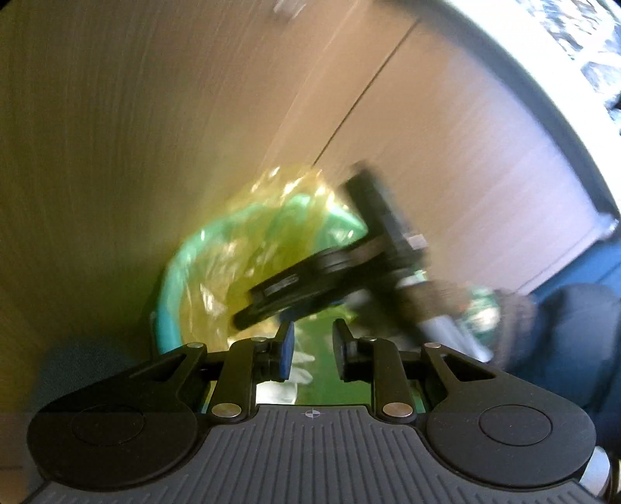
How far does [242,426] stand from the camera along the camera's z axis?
0.054 metres

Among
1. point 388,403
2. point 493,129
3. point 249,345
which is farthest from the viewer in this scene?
point 493,129

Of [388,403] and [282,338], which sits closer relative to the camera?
[388,403]

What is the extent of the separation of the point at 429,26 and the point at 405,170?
7.09 inches

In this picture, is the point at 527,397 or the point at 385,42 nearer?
the point at 527,397

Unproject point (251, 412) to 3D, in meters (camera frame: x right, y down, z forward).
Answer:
(-0.014, 0.037, 0.060)

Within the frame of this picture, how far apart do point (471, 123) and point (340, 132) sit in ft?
0.512

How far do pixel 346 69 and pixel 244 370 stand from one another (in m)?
0.309

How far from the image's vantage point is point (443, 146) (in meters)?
0.293

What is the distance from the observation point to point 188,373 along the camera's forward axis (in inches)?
2.87

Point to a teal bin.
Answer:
(171,326)

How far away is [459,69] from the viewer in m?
0.230

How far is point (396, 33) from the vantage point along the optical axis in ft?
0.742

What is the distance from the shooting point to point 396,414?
58 millimetres

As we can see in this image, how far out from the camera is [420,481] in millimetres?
38

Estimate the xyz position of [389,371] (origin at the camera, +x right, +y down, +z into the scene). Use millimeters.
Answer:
(22, 33, 77)

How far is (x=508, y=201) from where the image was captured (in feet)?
1.003

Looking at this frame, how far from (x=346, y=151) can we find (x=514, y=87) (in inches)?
8.76
